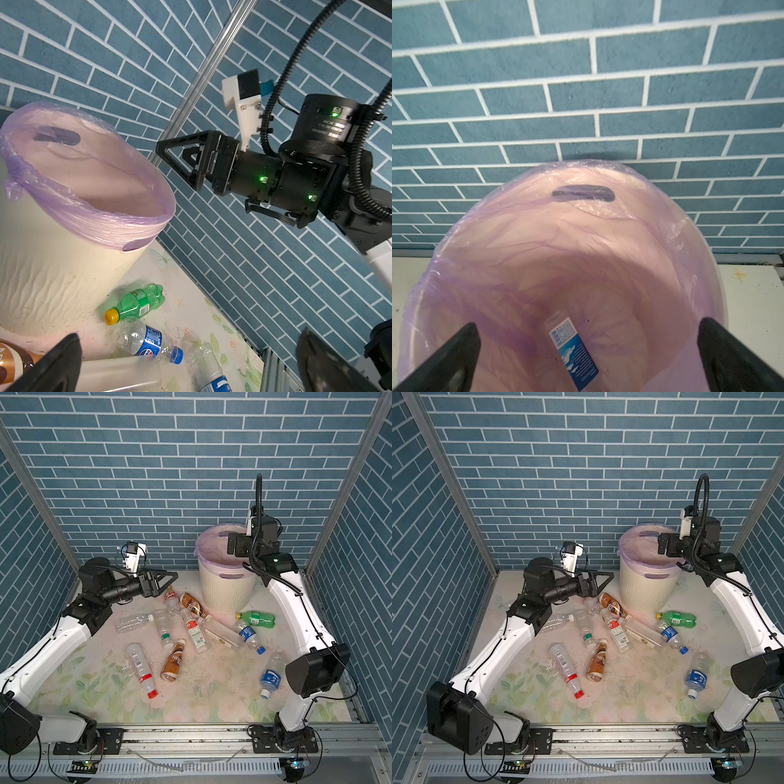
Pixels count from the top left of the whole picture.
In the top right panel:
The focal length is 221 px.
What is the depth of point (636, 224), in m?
0.294
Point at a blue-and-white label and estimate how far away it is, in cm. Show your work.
Pixel: (572, 353)
Edge pixels: (562, 359), (585, 347)
Span in pixels = sqrt((585 - 562)^2 + (359 - 347)^2) = 26 px
Real span ≈ 4.0 cm
Distance = focal length * real span / span in pixels = 221 * 4.0 / 26 = 34.0 cm
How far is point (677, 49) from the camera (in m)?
0.246
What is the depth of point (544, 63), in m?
0.265
